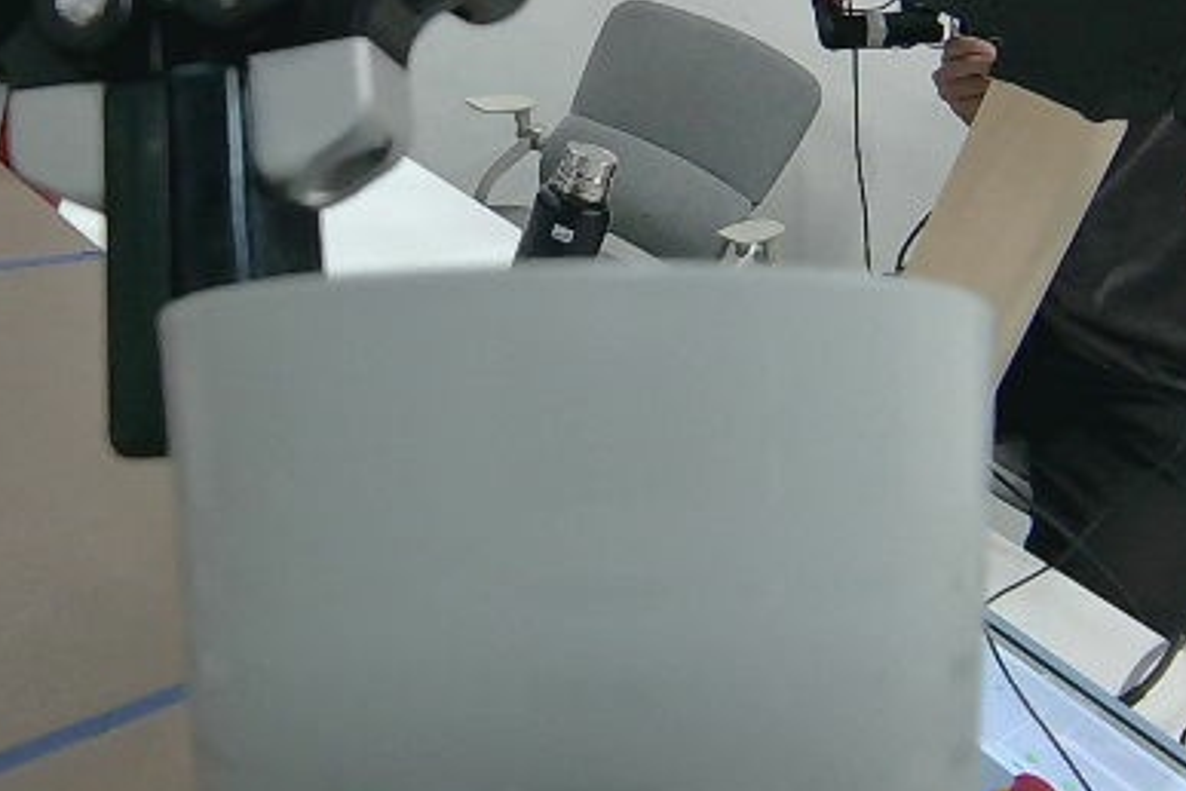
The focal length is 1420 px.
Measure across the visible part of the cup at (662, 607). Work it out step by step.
Actual size ≈ 6.3 cm
Edge pixels: (185, 607), (982, 607)
Apparent size = 982 - 185 = 797 px
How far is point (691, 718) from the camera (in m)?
0.095
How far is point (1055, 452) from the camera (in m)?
1.548
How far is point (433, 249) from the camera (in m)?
1.550
